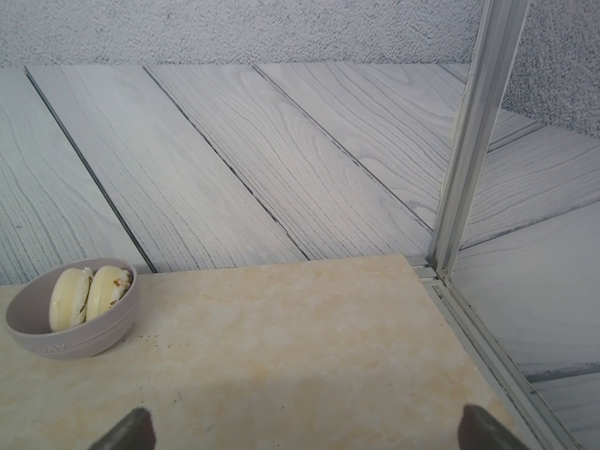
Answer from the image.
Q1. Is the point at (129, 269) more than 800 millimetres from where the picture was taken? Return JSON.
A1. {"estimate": false}

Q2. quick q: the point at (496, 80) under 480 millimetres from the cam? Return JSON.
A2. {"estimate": true}

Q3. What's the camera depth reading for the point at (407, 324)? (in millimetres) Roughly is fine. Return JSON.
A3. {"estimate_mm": 347}

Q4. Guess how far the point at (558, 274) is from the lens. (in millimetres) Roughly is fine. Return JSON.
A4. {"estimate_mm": 301}

